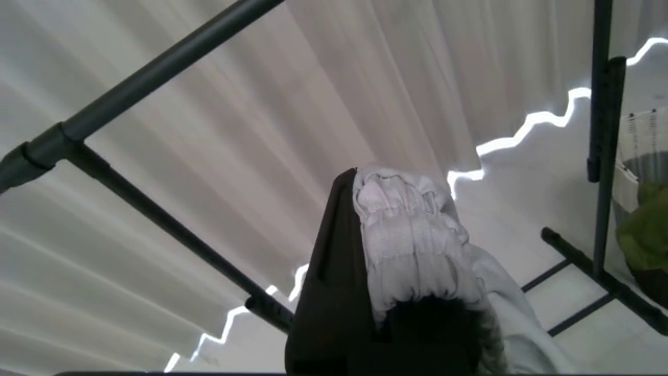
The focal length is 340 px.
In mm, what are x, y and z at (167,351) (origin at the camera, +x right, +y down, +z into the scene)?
(-739, 720, 1496)

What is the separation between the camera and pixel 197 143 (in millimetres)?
1074

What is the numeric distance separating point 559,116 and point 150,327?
1966mm

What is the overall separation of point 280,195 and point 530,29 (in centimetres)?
110.2

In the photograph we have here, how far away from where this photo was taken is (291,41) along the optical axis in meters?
0.994

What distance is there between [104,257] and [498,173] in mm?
1547

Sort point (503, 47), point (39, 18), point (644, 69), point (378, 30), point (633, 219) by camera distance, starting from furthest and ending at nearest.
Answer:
1. point (644, 69)
2. point (503, 47)
3. point (378, 30)
4. point (39, 18)
5. point (633, 219)

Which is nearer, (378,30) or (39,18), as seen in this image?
(39,18)

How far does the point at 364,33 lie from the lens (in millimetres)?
1042

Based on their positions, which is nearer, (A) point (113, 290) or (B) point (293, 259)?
(A) point (113, 290)

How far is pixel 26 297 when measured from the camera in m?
1.138

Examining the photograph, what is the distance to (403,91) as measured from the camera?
118.0 centimetres

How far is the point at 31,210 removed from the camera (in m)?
1.005

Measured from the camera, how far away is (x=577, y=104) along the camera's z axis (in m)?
1.452

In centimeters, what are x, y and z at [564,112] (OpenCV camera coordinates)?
(100.2, -34.0, 145.0)

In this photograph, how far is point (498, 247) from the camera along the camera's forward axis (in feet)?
4.008

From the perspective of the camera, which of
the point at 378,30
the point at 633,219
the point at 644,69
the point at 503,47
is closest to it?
the point at 633,219

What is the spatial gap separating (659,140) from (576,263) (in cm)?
41.7

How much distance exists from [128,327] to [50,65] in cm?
101.6

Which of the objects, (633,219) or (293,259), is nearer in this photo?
(633,219)

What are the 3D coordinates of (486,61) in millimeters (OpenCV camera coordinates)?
(566, -475, 1231)

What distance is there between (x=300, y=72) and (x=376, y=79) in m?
0.263

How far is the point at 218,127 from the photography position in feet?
3.501
